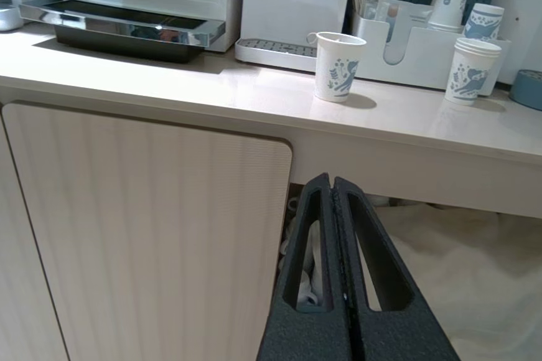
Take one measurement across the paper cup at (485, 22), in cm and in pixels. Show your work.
Actual size ≈ 5.5 cm
Edges: (468, 18), (499, 26)
Size in the image = √((499 - 468)² + (26 - 18)²) = 32 px
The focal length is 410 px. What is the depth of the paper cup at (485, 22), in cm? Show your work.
Distance = focal length · actual size / size in the image = 410 · 5.5 / 32 = 70.5 cm
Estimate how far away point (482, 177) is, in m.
0.598
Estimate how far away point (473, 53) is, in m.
0.679
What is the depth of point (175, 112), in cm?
56.6
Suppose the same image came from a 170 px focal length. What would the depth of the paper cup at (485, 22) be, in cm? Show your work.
Distance = focal length · actual size / size in the image = 170 · 5.5 / 32 = 29.2 cm
